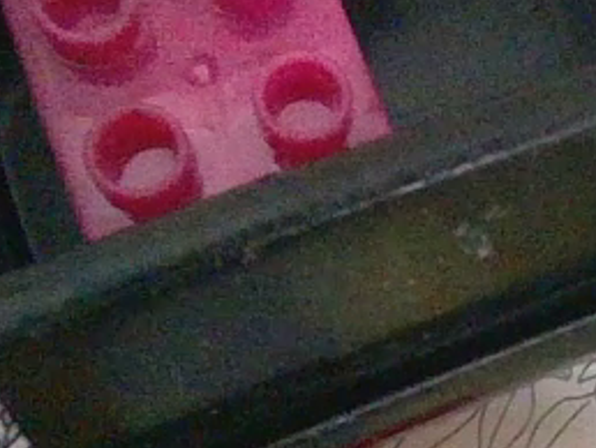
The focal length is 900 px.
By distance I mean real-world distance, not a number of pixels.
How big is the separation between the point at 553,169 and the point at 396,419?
24 millimetres

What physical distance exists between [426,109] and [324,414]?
50 mm

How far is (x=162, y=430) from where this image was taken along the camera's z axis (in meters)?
0.070

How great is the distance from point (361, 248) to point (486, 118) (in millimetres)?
13

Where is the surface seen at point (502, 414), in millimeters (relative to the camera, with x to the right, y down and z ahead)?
(24, 23, 105)

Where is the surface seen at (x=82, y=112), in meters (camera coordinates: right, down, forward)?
(-0.020, -0.010, 0.092)

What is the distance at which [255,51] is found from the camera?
0.307 ft

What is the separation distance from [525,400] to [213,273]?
2.15 inches

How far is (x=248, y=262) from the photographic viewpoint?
0.213 feet

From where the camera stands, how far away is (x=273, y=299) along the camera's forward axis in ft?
0.218

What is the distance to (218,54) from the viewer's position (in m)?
0.093

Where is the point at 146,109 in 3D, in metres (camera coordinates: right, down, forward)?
(-0.013, -0.010, 0.088)

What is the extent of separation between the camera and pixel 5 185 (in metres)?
0.109

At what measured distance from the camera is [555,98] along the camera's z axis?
6.7 cm

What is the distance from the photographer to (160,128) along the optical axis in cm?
8.9

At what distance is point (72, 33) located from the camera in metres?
0.090
